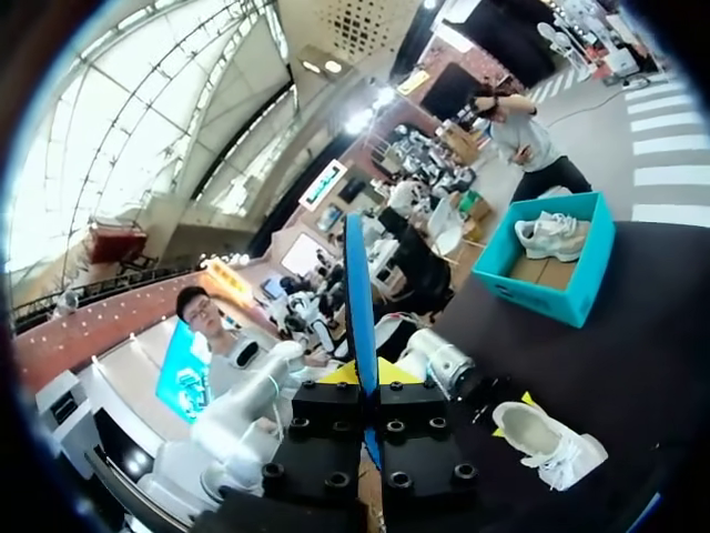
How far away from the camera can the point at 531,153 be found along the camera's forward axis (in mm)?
1146

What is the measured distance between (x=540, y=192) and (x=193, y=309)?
200.0 cm

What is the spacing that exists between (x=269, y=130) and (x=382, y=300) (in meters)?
5.476

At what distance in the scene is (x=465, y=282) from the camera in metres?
0.919

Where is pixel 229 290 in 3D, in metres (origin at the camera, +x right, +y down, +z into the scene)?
(-3.166, 0.386, 4.537)

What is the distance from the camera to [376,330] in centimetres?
150.0

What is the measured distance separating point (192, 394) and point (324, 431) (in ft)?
6.026

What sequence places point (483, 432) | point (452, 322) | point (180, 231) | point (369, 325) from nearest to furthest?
1. point (369, 325)
2. point (483, 432)
3. point (452, 322)
4. point (180, 231)

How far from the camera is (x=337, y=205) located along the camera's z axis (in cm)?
632.5

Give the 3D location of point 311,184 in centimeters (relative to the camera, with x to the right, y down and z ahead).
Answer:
(-173.4, -257.6, 633.5)

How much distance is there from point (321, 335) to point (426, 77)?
247.72 inches

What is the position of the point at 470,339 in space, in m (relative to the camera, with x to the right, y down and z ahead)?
(0.326, 0.215, 0.688)

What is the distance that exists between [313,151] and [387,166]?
86.78 inches

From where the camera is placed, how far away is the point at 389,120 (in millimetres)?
5134

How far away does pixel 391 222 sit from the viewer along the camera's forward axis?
4297 mm

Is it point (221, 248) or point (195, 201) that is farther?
point (221, 248)

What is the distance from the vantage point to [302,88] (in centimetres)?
454.0

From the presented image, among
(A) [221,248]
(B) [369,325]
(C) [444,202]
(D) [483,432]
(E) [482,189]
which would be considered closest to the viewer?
(B) [369,325]

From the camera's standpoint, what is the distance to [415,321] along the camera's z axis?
159.1 cm

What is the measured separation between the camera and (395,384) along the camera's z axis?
85 millimetres

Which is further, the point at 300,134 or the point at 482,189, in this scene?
the point at 300,134

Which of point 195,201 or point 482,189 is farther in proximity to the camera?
point 195,201

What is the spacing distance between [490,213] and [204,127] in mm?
5405
